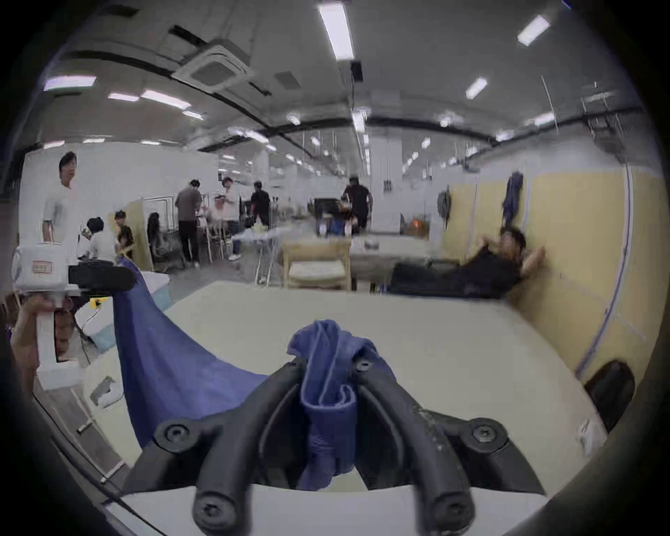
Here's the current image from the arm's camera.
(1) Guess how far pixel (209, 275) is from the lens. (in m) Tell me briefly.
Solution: Depth: 2.87 m.
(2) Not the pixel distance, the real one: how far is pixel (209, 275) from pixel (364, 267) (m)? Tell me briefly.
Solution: I get 2.52 m.
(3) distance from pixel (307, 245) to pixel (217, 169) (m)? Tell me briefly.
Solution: Roughly 6.85 m in a straight line.
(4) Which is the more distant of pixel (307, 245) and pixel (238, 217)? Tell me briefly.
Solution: The farther one is pixel (238, 217).
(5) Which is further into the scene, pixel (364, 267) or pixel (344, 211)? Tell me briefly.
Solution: Looks like pixel (344, 211).
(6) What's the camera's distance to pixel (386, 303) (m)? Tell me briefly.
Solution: 1.02 m from the camera.
